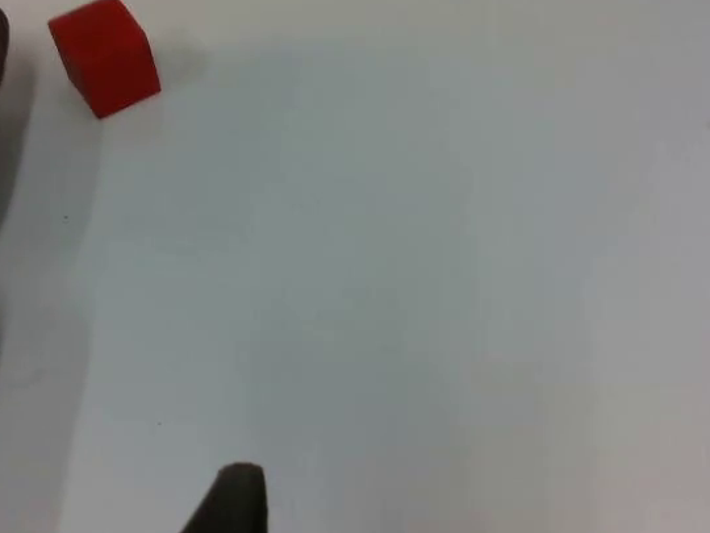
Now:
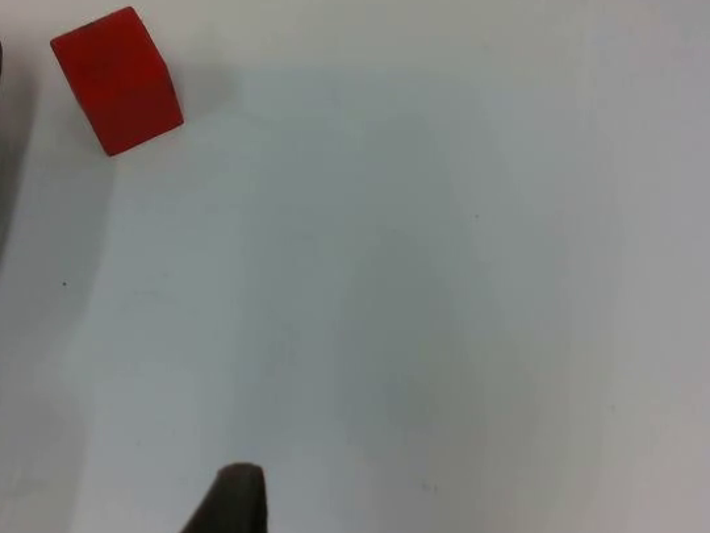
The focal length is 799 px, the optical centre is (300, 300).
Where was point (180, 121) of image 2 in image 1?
[158, 89]
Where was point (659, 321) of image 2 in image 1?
[570, 212]
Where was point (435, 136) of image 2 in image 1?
[374, 89]
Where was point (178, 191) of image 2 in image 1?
[159, 143]
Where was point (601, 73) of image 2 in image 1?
[507, 35]
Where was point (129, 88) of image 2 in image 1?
[115, 52]
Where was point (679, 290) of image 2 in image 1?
[584, 188]
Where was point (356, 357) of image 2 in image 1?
[318, 257]
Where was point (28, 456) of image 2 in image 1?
[39, 351]
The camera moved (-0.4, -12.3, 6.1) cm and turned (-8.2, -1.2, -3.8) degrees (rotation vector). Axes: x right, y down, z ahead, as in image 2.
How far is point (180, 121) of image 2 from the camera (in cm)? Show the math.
Match in image 1: (158, 89)
Lens distortion: small
With the camera's turn undone = (158, 89) rotated by (8.2, 1.2, 3.8) degrees = (187, -47)
Parallax in y = -47 − 121 = -168 px
Pixels from centre = -47 − 300 = -347 px
Depth = (focal length × move down − pixels from centre × move ahead) ÷ parallax = (799 × (-12.3) − (-347) × 6.1) ÷ (-168) = (-9827.7 − (-2116.7)) ÷ (-168) = -7711 ÷ (-168) = 45.9 cm
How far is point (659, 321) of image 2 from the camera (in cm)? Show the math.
Match in image 1: (570, 212)
Lens distortion: small
With the camera's turn undone = (570, 212) rotated by (8.2, 1.2, 3.8) degrees = (605, 112)
Parallax in y = 112 − 321 = -209 px
Pixels from centre = 112 − 300 = -188 px
Depth = (focal length × move down − pixels from centre × move ahead) ÷ parallax = (799 × (-12.3) − (-188) × 6.1) ÷ (-209) = (-9827.7 − (-1146.8)) ÷ (-209) = -8680.9 ÷ (-209) = 41.5 cm
